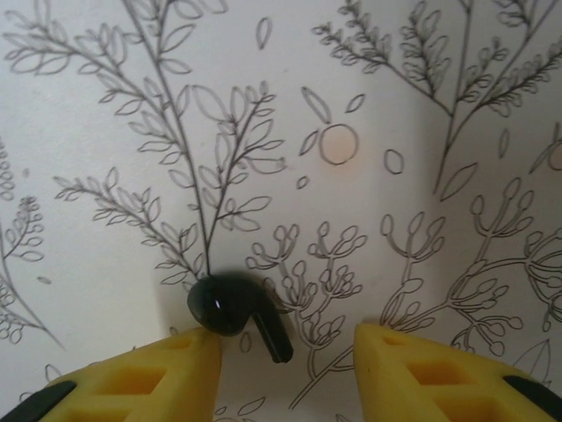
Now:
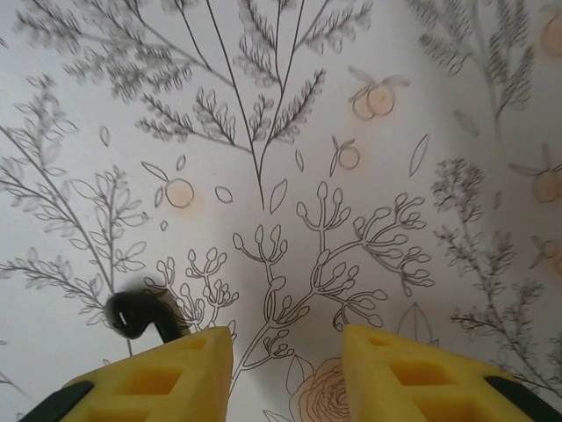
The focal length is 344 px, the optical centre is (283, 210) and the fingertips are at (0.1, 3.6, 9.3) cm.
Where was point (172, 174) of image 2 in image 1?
[338, 116]
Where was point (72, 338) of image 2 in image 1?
[138, 296]
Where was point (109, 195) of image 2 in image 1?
[242, 122]
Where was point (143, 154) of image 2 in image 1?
[309, 76]
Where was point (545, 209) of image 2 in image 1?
out of view
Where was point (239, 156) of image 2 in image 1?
[433, 116]
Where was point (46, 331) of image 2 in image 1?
[107, 280]
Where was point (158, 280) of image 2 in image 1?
[270, 249]
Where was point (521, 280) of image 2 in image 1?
out of view
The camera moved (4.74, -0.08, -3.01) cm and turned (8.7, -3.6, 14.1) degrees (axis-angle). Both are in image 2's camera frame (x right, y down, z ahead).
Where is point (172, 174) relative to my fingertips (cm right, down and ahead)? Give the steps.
Match in image 1: (338, 116)
Lens distortion: small
Corrected for the turn = (338, 116) rotated by (-8.7, 3.6, -14.1) degrees = (340, 156)
Shift in x = 340 - 172 = 168 px
Pixels from centre = 340 - 283 = 57 px
Depth = (focal length * move right - pixels from centre * move ahead) / shift = (344 * 4.74 - 57 * (-3.01)) / 168 = (1630.56 - (-171.57)) / 168 = 1802.13 / 168 = 10.7 cm
Right of the camera = (x - centre x) * depth / focal length = (172 - 283) * 10.7 / 344 = -3.5 cm
Down from the camera = (y - centre y) * depth / focal length = (174 - 210) * 10.7 / 344 = -1.1 cm
Offset = (right, down, depth) - fingertips = (-3.5, -1.1, 10.7) - (0.1, 3.6, 9.3) = (-3.6, -4.7, 1.4) cm
Between the fingers? no
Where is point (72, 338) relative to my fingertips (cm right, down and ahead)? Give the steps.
Match in image 1: (138, 296)
Lens distortion: small
Corrected for the turn = (138, 296) rotated by (-8.7, 3.6, -14.1) degrees = (187, 383)
Shift in x = 187 - 72 = 115 px
Pixels from centre = 187 - 283 = -96 px
Depth = (focal length * move right - pixels from centre * move ahead) / shift = (344 * 4.74 - (-96) * (-3.01)) / 115 = (1630.56 - 288.96) / 115 = 1341.6 / 115 = 11.7 cm
Right of the camera = (x - centre x) * depth / focal length = (72 - 283) * 11.7 / 344 = -7.2 cm
Down from the camera = (y - centre y) * depth / focal length = (338 - 210) * 11.7 / 344 = 4.4 cm
Offset = (right, down, depth) - fingertips = (-7.2, 4.4, 11.7) - (0.1, 3.6, 9.3) = (-7.3, 0.8, 2.4) cm
Between the fingers? no
